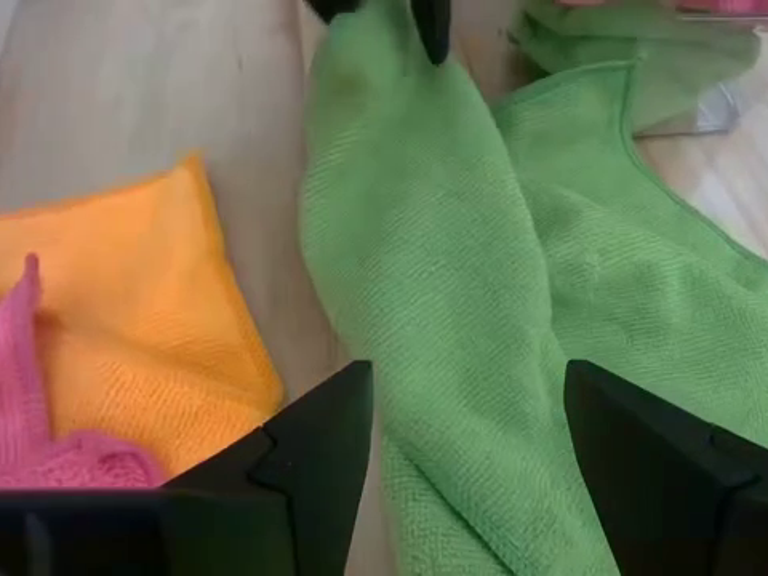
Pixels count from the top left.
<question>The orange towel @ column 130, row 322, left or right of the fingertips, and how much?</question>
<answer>Taken left-right from the claw, the orange towel @ column 130, row 322 is located 11.0 cm left.</answer>
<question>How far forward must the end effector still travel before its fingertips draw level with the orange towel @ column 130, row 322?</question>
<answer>For the fingertips to be even with the orange towel @ column 130, row 322, the arm must advance 6.2 cm.</answer>
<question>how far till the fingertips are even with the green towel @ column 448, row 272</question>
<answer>Measured along the approach axis, the fingertips are short of the green towel @ column 448, row 272 by 7.1 cm.</answer>
